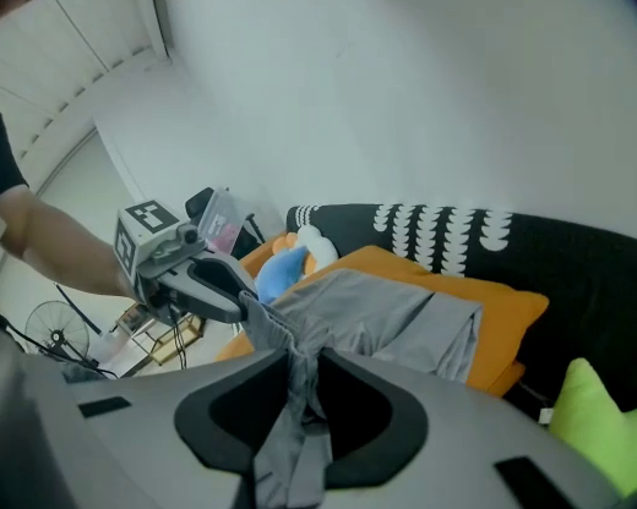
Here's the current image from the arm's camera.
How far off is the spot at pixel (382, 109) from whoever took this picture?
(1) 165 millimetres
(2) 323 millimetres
(2)
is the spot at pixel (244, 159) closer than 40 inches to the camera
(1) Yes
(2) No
(2)
